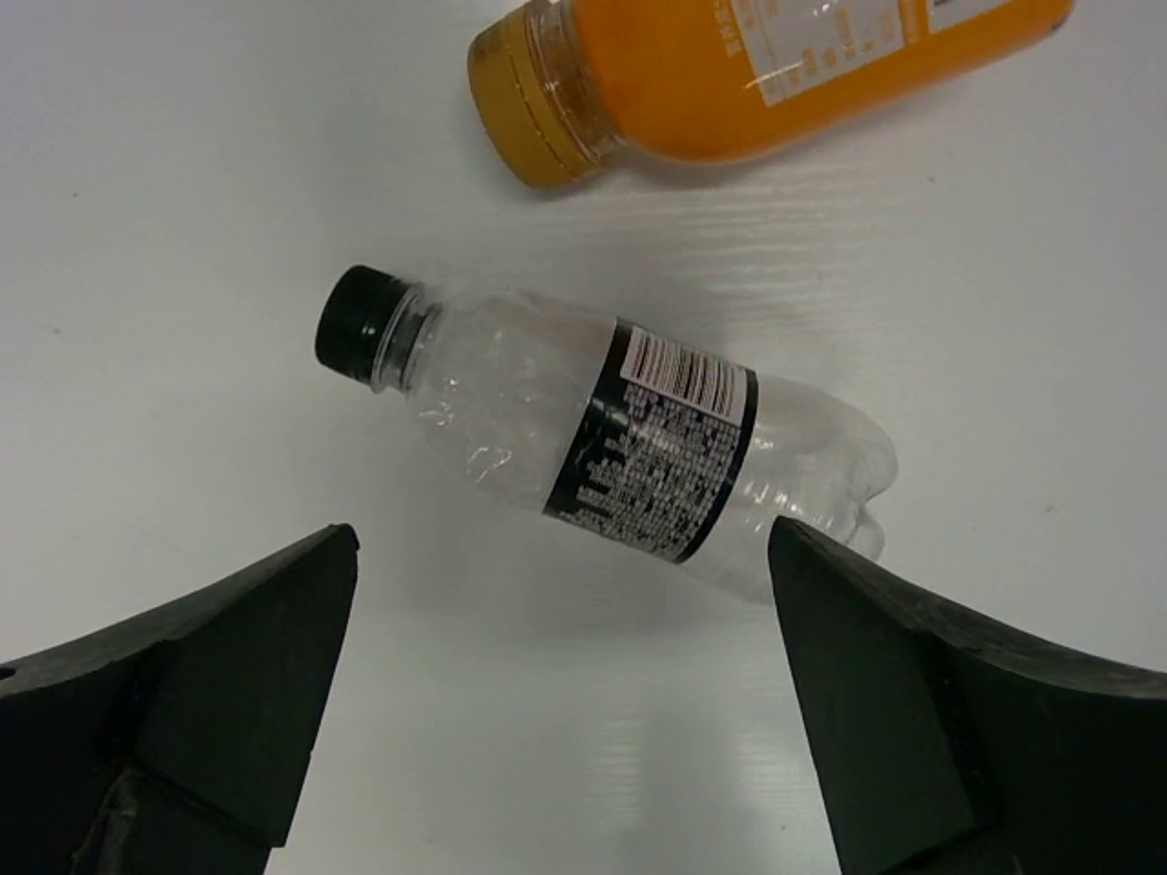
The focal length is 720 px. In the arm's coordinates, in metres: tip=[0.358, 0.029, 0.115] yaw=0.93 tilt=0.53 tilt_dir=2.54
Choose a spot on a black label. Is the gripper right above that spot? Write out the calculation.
Black label: at (631, 438)
Spot straight below the gripper: (570, 470)
Error right in the picture ≈ 0.015 m
Error up in the picture ≈ 0.009 m
Picture right, in the arm's axes = (cos(yaw), sin(yaw)) = (cos(0.93), sin(0.93)) = (0.598, 0.802)
Picture up, in the arm's axes = (-sin(yaw), cos(yaw)) = (-0.802, 0.598)
Move = error right * picture right + error up * picture up = 0.015 * (0.598, 0.802) + 0.009 * (-0.802, 0.598) = (0.002, 0.017) m
New position = tip + move = (0.358, 0.029) + (0.002, 0.017) = (0.360, 0.046) m
Length of the move = sqrt(0.002^2 + 0.017^2) = 0.017 m
Lined up (within 0.02 m)? 0.017 < 0.02, so yes
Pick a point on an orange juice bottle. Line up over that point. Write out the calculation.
Orange juice bottle: at (764, 66)
Spot straight below the gripper: (570, 470)
Error right in the picture ≈ 0.041 m
Error up in the picture ≈ 0.090 m
Picture right, in the arm's axes = (cos(yaw), sin(yaw)) = (cos(0.93), sin(0.93)) = (0.598, 0.802)
Picture up, in the arm's axes = (-sin(yaw), cos(yaw)) = (-0.802, 0.598)
Move = error right * picture right + error up * picture up = 0.041 * (0.598, 0.802) + 0.090 * (-0.802, 0.598) = (-0.048, 0.087) m
New position = tip + move = (0.358, 0.029) + (-0.048, 0.087) = (0.310, 0.116) m
Length of the move = sqrt((-0.048)^2 + 0.087^2) = 0.099 m
Already lined up (within 0.02 m)? 0.099 >= 0.02, so no
